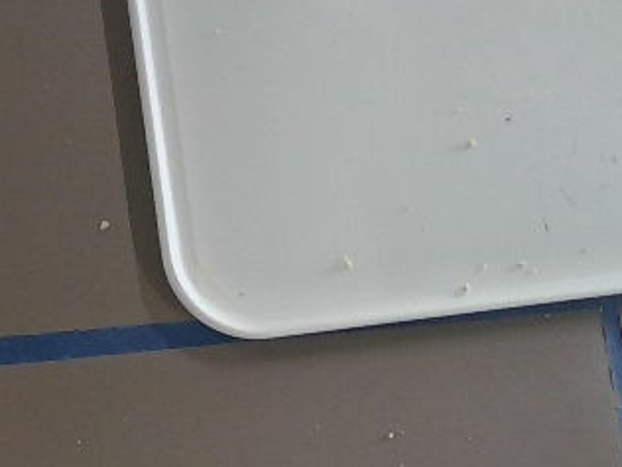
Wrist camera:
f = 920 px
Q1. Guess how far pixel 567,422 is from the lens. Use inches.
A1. I'd estimate 15.2 in.

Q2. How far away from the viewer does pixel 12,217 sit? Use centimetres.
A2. Maybe 31.9 cm.

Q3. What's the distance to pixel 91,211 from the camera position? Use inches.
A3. Estimated at 13.0 in.

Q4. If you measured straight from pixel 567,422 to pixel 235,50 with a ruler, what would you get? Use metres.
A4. About 0.205 m apart.

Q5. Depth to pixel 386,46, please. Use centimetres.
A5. Somewhere near 39.2 cm.

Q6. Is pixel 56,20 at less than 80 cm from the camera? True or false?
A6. true

